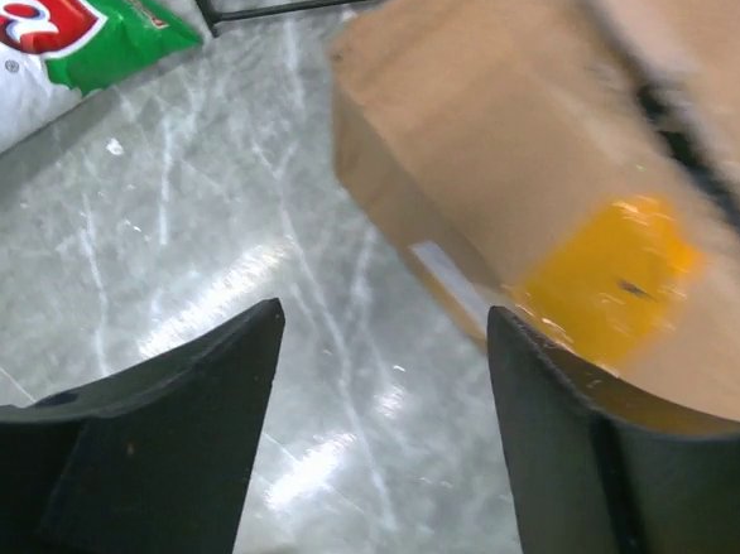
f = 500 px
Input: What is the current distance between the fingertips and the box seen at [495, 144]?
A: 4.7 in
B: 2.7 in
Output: B: 2.7 in
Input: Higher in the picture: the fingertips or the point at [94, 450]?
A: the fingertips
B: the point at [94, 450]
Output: A: the fingertips
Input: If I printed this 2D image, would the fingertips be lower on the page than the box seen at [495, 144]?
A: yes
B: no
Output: A: yes
